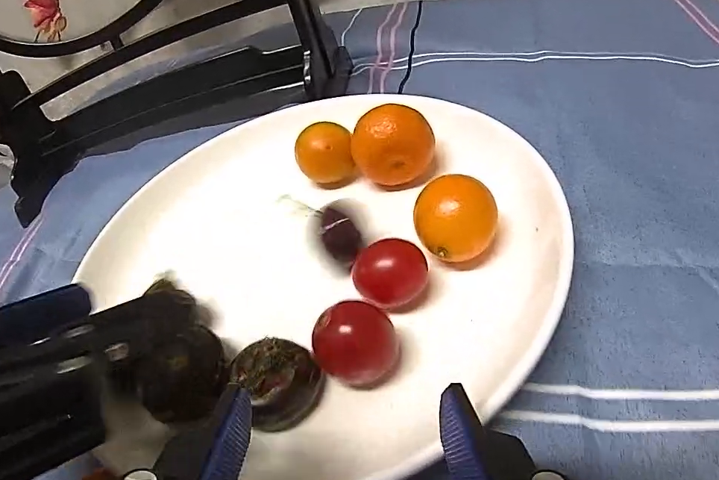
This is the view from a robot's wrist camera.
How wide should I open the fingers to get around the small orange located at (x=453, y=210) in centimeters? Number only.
3.6

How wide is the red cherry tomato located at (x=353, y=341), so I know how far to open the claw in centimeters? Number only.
3.3

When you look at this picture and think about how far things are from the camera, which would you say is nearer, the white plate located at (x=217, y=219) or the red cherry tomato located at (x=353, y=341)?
red cherry tomato

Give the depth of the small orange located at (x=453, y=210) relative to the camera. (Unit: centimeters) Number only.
18.4

